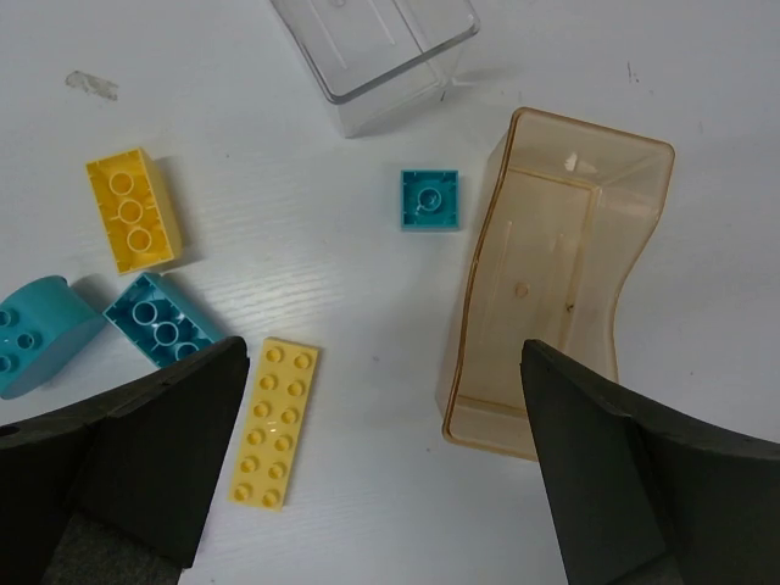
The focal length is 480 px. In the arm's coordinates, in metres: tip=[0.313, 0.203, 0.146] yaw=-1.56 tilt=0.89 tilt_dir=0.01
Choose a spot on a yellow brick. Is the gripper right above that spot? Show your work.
Yellow brick: at (288, 365)
Where the gripper would land: (391, 326)
Offset right in the image ≈ -0.058 m
Offset up in the image ≈ -0.021 m
Image right, in the arm's axes = (cos(yaw), sin(yaw)) = (cos(-1.56), sin(-1.56)) = (0.011, -1.000)
Image up, in the arm's axes = (-sin(yaw), cos(yaw)) = (1.000, 0.011)
Move = offset right × image right + offset up × image up = -0.058 × (0.011, -1.000) + (-0.021) × (1.000, 0.011) = (-0.022, 0.058) m
New position = tip + move = (0.313, 0.203) + (-0.022, 0.058) = (0.291, 0.261) m
Length of the move = √((-0.022)² + 0.058²) = 0.062 m
Lined up (within 0.02 m)? 0.062 ≥ 0.02, so no
